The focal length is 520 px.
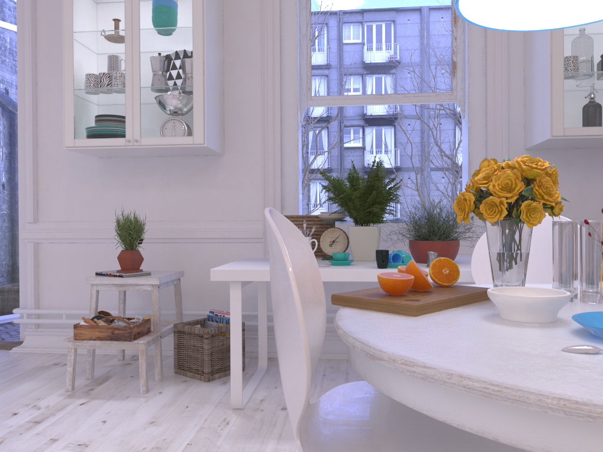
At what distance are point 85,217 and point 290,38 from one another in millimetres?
1717

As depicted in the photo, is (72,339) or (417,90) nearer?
(72,339)

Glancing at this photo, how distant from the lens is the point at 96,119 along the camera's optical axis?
9.53 ft

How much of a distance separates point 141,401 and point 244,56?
6.78 ft

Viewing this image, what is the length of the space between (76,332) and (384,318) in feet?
6.50

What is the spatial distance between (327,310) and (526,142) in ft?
5.02

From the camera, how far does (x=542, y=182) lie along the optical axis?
1163 mm

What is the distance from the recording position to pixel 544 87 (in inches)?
108

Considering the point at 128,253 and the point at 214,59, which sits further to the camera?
the point at 214,59

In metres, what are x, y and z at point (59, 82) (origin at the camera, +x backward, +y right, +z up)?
(-3.34, -1.55, 0.92)

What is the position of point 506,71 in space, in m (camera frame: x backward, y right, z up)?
(-3.04, 1.20, 0.90)

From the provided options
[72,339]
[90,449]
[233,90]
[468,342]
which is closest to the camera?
[468,342]

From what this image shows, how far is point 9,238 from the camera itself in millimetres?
4237

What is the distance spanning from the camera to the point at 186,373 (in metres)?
2.77

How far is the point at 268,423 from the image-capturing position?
2118 millimetres

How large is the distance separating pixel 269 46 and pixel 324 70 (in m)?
0.38

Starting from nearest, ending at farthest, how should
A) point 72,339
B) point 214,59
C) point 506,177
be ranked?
point 506,177, point 72,339, point 214,59

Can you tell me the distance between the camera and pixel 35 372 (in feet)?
9.41

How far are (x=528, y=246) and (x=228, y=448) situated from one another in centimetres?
128

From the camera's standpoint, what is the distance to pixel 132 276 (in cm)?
274

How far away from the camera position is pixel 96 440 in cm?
196

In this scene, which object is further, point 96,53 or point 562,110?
point 96,53

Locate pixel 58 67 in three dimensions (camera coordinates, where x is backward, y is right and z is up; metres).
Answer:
(-3.34, -1.56, 1.02)
